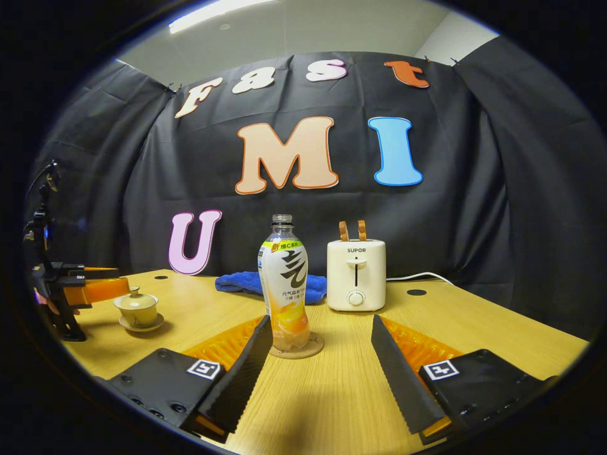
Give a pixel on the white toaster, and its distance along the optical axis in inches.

x=356, y=275, 15 inches

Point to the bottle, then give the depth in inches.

x=285, y=284, 9 inches

